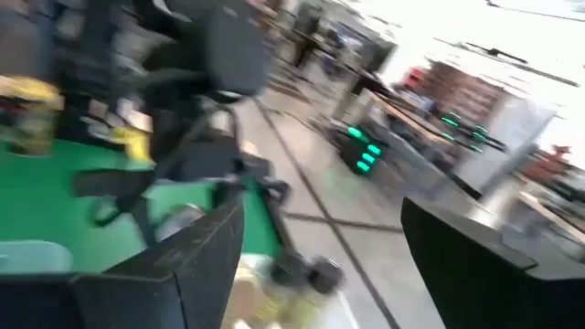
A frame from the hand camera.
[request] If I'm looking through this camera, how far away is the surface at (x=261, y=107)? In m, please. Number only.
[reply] 4.28
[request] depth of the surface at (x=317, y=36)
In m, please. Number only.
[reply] 5.01
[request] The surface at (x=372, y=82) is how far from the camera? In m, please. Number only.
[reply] 4.24
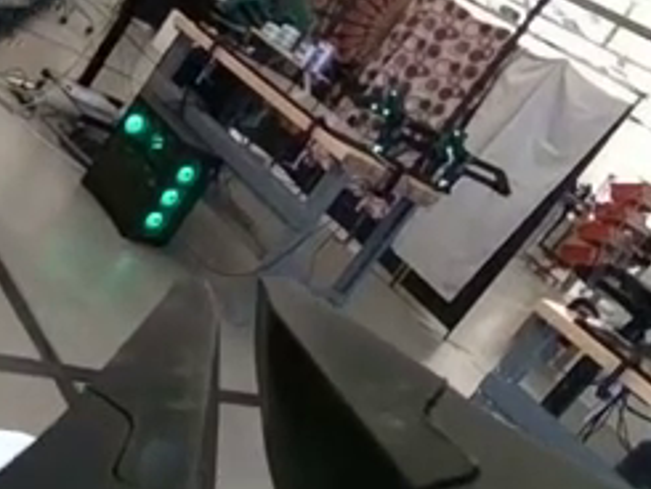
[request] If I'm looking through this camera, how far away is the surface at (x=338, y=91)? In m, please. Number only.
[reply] 3.81
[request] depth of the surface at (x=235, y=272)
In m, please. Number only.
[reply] 3.96
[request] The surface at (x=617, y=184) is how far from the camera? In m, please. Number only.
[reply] 5.01
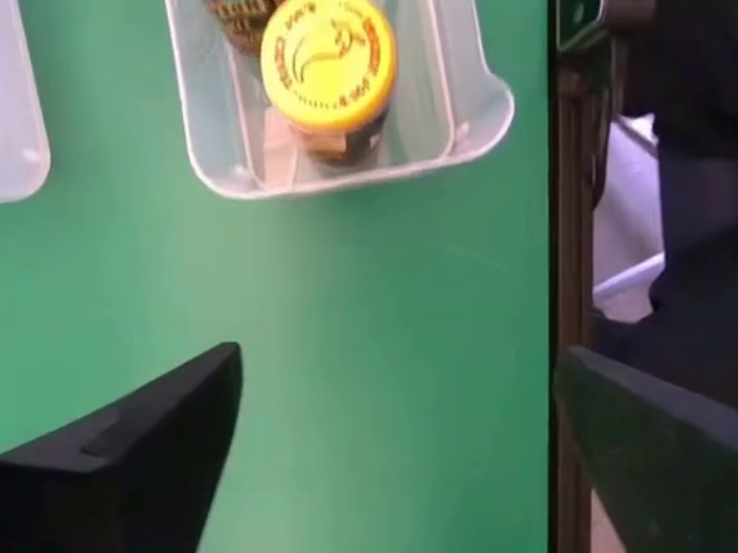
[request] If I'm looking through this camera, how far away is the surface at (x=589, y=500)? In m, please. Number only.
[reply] 0.30
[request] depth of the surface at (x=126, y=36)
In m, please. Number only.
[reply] 0.29
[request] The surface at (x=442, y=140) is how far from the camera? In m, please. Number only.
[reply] 0.29
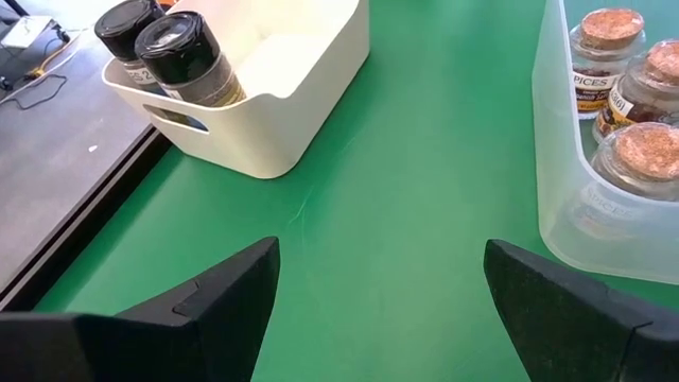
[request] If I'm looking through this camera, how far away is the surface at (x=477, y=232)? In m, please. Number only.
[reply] 0.21
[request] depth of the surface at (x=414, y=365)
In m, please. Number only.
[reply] 0.18
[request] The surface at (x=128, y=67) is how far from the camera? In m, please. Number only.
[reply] 0.23
